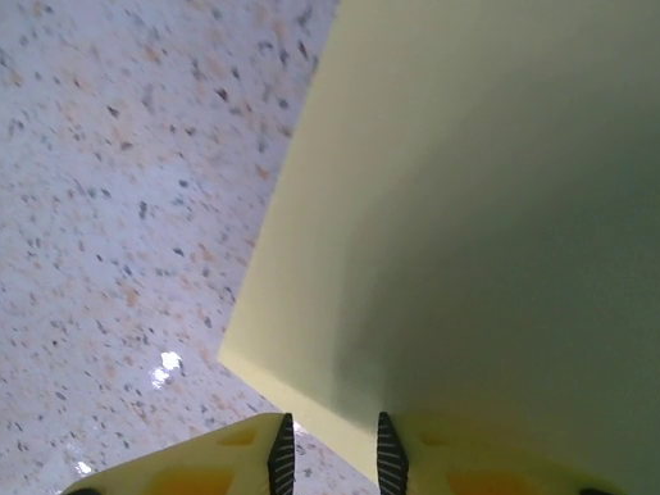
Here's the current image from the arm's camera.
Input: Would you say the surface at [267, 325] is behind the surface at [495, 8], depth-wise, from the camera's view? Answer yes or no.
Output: Yes.
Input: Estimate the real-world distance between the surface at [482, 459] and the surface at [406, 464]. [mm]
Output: About 11 millimeters.
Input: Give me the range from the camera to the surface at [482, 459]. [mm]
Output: About 70 millimeters.
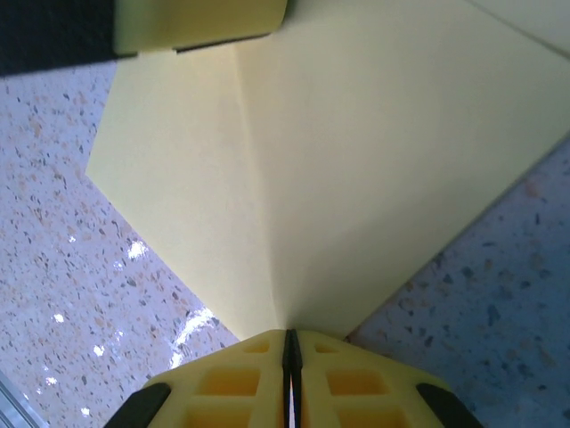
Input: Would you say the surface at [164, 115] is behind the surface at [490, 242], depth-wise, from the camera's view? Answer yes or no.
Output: Yes.
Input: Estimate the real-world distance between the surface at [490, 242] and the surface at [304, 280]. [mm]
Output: About 42 millimeters.
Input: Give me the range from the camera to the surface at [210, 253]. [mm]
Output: About 99 millimeters.
